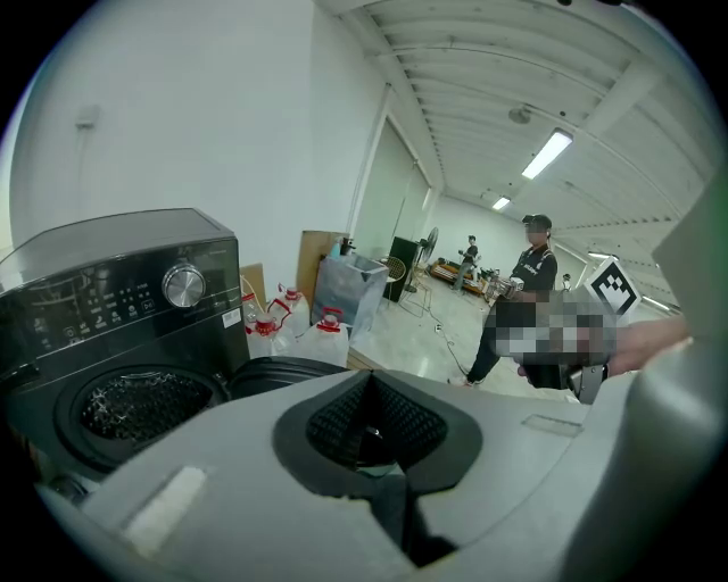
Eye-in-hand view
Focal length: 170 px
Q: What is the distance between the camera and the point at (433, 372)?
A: Approximately 161.9 centimetres.
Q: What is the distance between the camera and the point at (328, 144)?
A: Approximately 107.5 centimetres.
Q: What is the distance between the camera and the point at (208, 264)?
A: Approximately 21.6 centimetres.
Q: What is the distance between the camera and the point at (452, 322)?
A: Approximately 275.7 centimetres.
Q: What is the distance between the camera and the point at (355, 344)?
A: Approximately 169.1 centimetres.
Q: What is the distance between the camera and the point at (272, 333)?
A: Approximately 56.2 centimetres.
